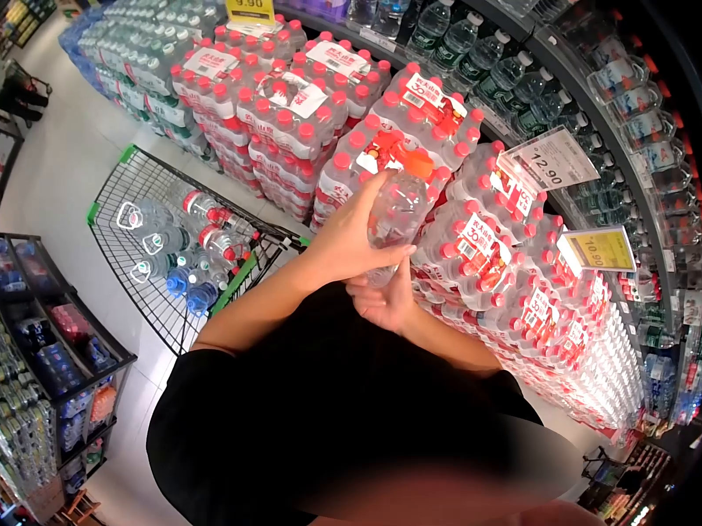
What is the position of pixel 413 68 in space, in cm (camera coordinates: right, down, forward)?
(15.8, -44.7, 49.2)

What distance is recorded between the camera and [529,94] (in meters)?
0.455

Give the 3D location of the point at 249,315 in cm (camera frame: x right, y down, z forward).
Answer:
(-12.9, 6.8, 32.3)

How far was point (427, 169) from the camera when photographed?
0.282m

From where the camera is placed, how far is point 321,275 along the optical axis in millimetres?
312

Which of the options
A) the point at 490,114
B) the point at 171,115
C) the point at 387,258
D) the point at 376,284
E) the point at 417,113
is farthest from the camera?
the point at 171,115

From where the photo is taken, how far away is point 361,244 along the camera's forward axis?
1.006 feet

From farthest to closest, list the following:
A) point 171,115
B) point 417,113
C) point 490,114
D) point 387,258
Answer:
point 171,115
point 490,114
point 417,113
point 387,258

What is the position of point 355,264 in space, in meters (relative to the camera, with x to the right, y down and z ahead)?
(0.005, 0.001, 0.308)

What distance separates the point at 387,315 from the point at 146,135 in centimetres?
218.0

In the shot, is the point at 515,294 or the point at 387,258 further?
the point at 515,294

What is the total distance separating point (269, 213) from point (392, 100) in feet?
3.537

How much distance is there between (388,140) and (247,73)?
0.418 m

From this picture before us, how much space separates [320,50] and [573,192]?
826 millimetres

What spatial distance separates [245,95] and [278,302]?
1.636 feet

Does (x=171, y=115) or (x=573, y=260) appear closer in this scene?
(x=573, y=260)

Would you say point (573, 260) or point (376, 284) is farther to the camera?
point (573, 260)

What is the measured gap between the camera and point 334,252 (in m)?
0.306

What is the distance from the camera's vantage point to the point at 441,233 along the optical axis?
1.884ft

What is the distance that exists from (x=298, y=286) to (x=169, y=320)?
68.6cm

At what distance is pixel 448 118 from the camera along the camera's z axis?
0.500 m

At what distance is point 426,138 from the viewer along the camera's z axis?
22.55 inches

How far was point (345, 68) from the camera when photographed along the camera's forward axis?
0.534 metres
